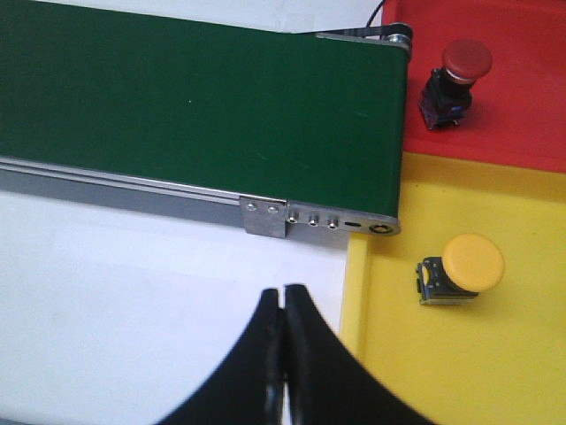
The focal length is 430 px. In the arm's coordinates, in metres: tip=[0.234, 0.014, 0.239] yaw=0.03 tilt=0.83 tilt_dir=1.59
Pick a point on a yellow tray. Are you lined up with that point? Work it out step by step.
Yellow tray: pixel (482, 362)
Where the gripper would land, going straight down: (287, 388)
Gap right in the picture ≈ 0.144 m
Gap up in the picture ≈ 0.016 m
Picture right, in the arm's axes = (cos(yaw), sin(yaw)) = (cos(0.03), sin(0.03)) = (1.000, 0.030)
Picture up, in the arm's axes = (-sin(yaw), cos(yaw)) = (-0.030, 1.000)
Move = gap right × picture right + gap up × picture up = 0.144 × (1.000, 0.030) + 0.016 × (-0.030, 1.000) = (0.144, 0.020) m
Goal = tip + move = (0.234, 0.014) + (0.144, 0.020) = (0.378, 0.034) m
Distance to move = √(0.144² + 0.020²) = 0.145 m
Lined up (within 0.02 m)? 0.145 ≥ 0.02, so no
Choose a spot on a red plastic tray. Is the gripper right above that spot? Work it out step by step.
Red plastic tray: pixel (514, 126)
Where the gripper would land, going straight down: (287, 388)
Gap right in the picture ≈ 0.214 m
Gap up in the picture ≈ 0.220 m
Picture right, in the arm's axes = (cos(yaw), sin(yaw)) = (cos(0.03), sin(0.03)) = (1.000, 0.030)
Picture up, in the arm's axes = (-sin(yaw), cos(yaw)) = (-0.030, 1.000)
Move = gap right × picture right + gap up × picture up = 0.214 × (1.000, 0.030) + 0.220 × (-0.030, 1.000) = (0.207, 0.226) m
Goal = tip + move = (0.234, 0.014) + (0.207, 0.226) = (0.441, 0.240) m
Distance to move = √(0.207² + 0.226²) = 0.306 m
Lined up (within 0.02 m)? 0.306 ≥ 0.02, so no
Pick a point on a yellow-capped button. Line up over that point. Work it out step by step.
Yellow-capped button: pixel (472, 260)
Where the gripper would land, going straight down: (287, 388)
Gap right in the picture ≈ 0.117 m
Gap up in the picture ≈ 0.067 m
Picture right, in the arm's axes = (cos(yaw), sin(yaw)) = (cos(0.03), sin(0.03)) = (1.000, 0.030)
Picture up, in the arm's axes = (-sin(yaw), cos(yaw)) = (-0.030, 1.000)
Move = gap right × picture right + gap up × picture up = 0.117 × (1.000, 0.030) + 0.067 × (-0.030, 1.000) = (0.115, 0.071) m
Goal = tip + move = (0.234, 0.014) + (0.115, 0.071) = (0.349, 0.085) m
Distance to move = √(0.115² + 0.071²) = 0.135 m
Lined up before the move (within 0.02 m)? 0.135 ≥ 0.02, so no
